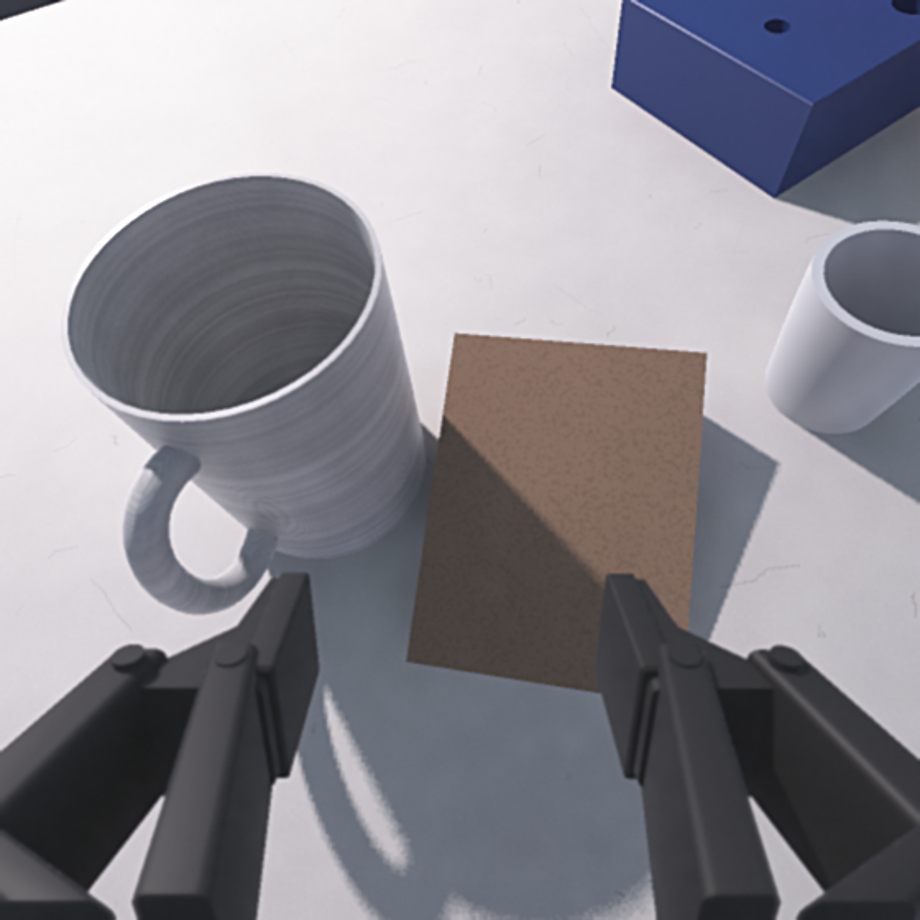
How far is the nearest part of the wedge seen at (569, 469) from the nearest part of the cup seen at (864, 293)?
around 0.027 metres
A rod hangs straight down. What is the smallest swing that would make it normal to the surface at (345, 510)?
around 88°
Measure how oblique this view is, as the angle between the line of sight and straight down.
around 28°
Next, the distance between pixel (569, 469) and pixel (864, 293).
around 0.118 metres
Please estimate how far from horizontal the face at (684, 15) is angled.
around 0°
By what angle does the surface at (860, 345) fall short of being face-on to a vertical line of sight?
around 88°
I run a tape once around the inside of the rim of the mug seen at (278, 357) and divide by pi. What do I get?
around 0.075 metres
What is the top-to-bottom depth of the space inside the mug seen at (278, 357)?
around 0.092 metres
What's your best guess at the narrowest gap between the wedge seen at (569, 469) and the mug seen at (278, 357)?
around 0.006 metres
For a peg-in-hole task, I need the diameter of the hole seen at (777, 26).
around 0.011 metres
